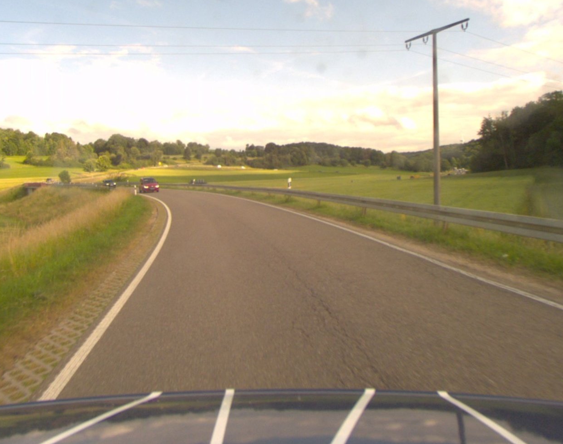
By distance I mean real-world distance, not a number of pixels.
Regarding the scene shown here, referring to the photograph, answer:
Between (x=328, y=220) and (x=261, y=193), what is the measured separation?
1412 cm

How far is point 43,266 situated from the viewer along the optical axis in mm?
8133

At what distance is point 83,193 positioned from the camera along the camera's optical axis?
65.7 meters

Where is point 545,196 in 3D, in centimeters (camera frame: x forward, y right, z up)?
(8533, 4882, 522)

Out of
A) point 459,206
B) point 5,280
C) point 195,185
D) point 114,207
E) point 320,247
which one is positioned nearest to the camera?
point 5,280

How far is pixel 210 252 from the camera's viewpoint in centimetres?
914

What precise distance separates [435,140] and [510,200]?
137 feet

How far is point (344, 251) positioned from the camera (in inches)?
351

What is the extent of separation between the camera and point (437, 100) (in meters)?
32.5

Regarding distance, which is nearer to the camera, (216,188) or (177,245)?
(177,245)

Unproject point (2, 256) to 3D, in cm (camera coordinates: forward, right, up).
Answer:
(840, -610, -76)

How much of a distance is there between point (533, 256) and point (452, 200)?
42.4 meters

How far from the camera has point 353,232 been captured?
38.1 ft

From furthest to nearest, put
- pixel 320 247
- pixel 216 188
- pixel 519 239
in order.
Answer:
pixel 216 188, pixel 320 247, pixel 519 239

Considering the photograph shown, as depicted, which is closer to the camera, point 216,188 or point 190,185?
point 216,188

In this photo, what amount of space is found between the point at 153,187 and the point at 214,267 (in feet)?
132

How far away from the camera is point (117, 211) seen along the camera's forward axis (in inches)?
753

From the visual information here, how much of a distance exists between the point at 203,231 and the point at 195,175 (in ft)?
115

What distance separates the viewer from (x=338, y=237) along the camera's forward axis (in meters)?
10.7

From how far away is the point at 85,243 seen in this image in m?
11.7

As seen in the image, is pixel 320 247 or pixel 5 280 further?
pixel 320 247

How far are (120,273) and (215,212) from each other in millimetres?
11553

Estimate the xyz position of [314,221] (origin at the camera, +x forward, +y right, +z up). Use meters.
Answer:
(14.09, 0.95, 0.05)
